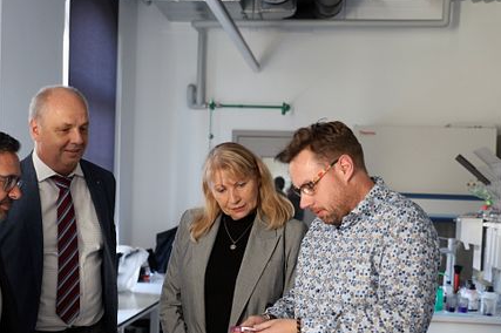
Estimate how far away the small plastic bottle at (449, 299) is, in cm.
460.2
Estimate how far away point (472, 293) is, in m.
4.488
